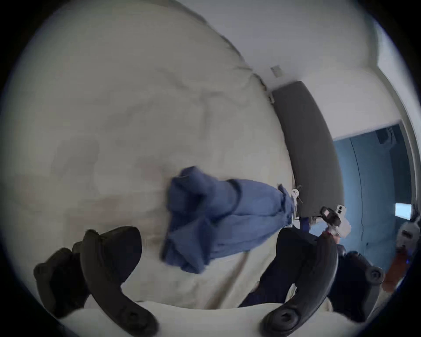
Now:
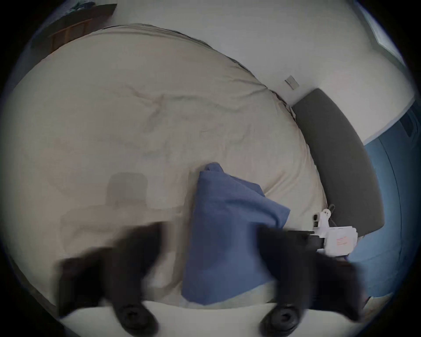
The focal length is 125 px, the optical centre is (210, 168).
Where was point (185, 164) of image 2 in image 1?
[227, 167]
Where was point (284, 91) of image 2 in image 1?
[267, 76]
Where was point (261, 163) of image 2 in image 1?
[259, 156]
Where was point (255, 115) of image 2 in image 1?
[252, 109]
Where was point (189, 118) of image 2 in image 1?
[220, 120]
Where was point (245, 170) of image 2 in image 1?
[252, 164]
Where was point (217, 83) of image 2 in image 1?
[225, 74]
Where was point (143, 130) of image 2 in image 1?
[195, 137]
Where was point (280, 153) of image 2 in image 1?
[267, 144]
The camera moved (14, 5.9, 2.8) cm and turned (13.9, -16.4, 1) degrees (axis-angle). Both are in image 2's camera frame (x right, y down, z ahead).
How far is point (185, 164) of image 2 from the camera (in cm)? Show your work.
Same point in image 1: (227, 167)
Lens distortion: small
With the camera's turn undone = (227, 167) rotated by (-13.9, 16.4, -1) degrees = (268, 199)
Shift in x = 268 − 185 = 83 px
Pixels from centre = 268 − 210 = 58 px
Depth = (focal length × move right − pixels from centre × move ahead) ÷ shift = (125 × 14 − 58 × 2.8) ÷ 83 = (1750 − 162.4) ÷ 83 = 1587.6 ÷ 83 = 19.1 cm
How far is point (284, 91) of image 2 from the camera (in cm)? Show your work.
Same point in image 1: (267, 76)
Lens distortion: too large to triangulate
Estimated depth ≈ 105.5 cm
